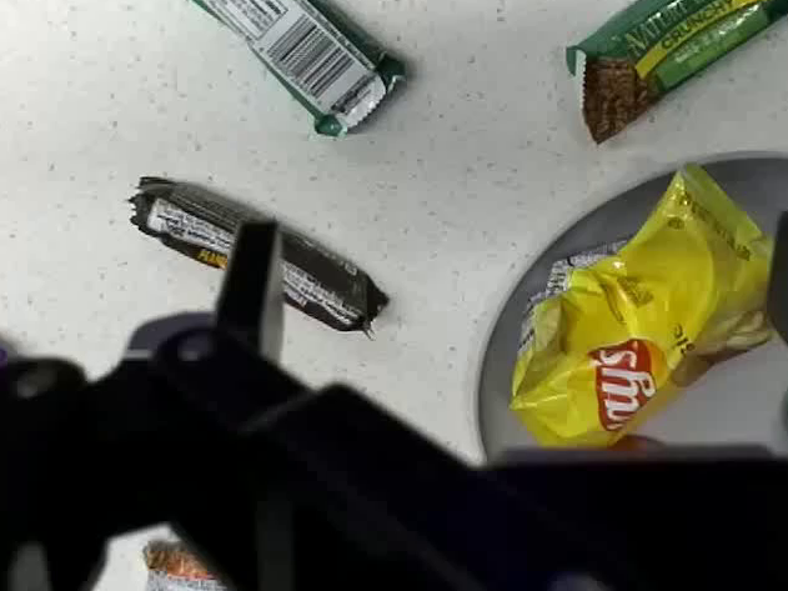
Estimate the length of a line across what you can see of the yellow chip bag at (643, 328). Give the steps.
Actual size: about 14.9 cm
Edges: (532, 433), (755, 225)
Size in pixels = sqrt((755 - 532)^2 + (433 - 225)^2) = 305 px
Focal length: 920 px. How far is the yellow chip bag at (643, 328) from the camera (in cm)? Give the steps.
Distance = focal length * actual size / size in pixels = 920 * 14.9 / 305 = 44.9 cm
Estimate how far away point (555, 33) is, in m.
0.426
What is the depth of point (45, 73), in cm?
42.9
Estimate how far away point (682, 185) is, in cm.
41.2
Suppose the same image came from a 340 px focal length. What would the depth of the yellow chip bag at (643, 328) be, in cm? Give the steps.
Distance = focal length * actual size / size in pixels = 340 * 14.9 / 305 = 16.6 cm
